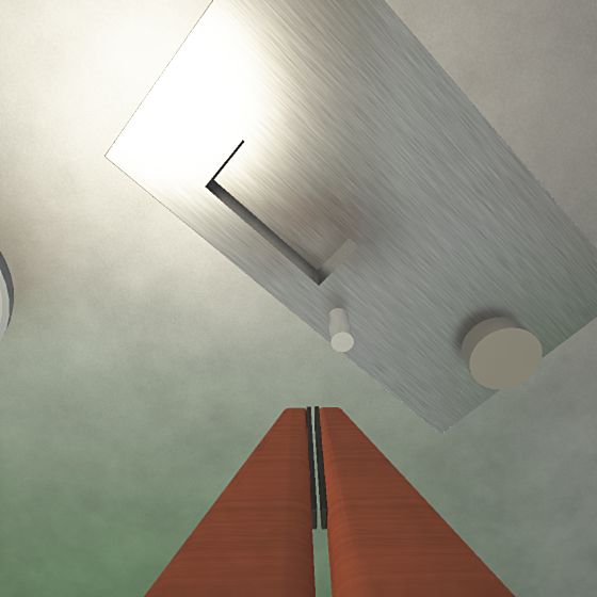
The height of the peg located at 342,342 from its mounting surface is 1 inch.
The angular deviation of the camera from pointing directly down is 23 deg.
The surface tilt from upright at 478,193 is 90 deg.
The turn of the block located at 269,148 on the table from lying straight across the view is 42 deg.
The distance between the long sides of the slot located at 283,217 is 1 inch.
